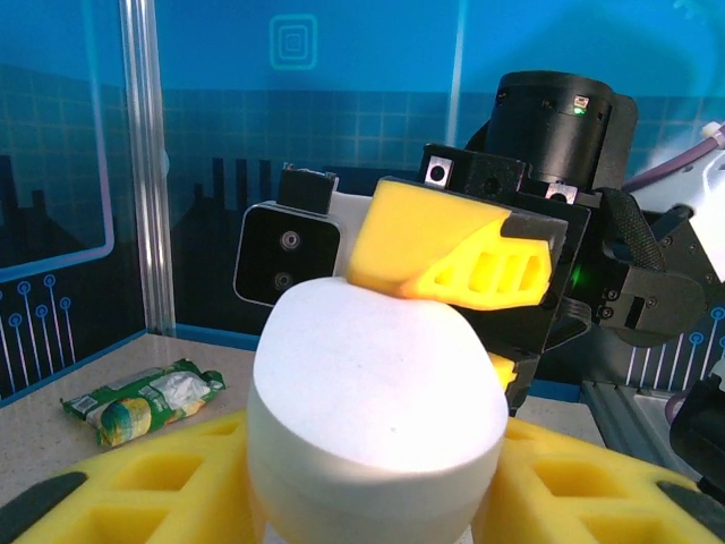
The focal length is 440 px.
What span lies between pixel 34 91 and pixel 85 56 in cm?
10.2

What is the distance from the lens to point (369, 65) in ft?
2.09

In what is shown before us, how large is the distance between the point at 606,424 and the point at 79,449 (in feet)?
2.00

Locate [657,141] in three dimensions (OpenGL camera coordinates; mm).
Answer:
(388, 171, -574)

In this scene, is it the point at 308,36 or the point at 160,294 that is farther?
the point at 160,294

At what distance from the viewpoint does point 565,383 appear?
66.7cm

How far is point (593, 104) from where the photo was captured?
20.4 centimetres

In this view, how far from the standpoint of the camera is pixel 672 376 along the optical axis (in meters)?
0.63

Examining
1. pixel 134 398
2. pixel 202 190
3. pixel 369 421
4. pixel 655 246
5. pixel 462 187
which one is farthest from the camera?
pixel 202 190

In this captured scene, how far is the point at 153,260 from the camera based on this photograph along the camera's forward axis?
778 millimetres

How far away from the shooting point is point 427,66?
0.62 metres

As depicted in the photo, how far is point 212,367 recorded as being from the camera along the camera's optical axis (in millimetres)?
653

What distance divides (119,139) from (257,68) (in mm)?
252

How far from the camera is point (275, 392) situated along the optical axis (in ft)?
0.21

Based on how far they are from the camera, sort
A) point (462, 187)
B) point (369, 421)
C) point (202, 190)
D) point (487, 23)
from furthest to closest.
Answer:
1. point (202, 190)
2. point (487, 23)
3. point (462, 187)
4. point (369, 421)

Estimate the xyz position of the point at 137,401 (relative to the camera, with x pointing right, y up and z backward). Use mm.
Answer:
(-257, -149, -500)

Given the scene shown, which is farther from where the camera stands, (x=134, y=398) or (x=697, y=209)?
(x=134, y=398)

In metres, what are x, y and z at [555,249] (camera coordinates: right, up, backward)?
(0.054, 0.006, -0.123)

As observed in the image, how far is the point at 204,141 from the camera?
72.8 centimetres

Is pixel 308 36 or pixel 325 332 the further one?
pixel 308 36

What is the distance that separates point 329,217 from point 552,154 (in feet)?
0.37

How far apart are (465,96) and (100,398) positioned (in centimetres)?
60.7

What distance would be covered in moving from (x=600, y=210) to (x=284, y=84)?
567 mm
